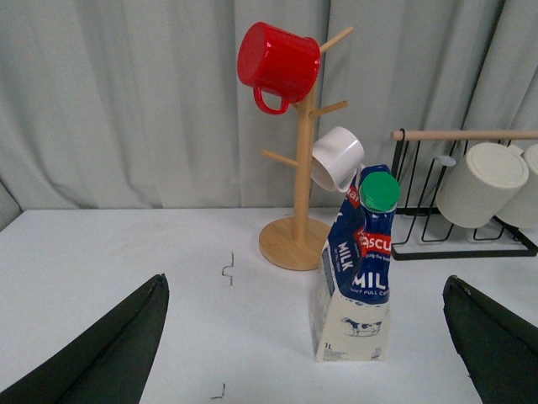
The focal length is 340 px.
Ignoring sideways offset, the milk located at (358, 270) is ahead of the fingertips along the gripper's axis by 13.3 cm.
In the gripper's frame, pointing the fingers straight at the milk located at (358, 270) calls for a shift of 6.4 cm right and 11.1 cm down.
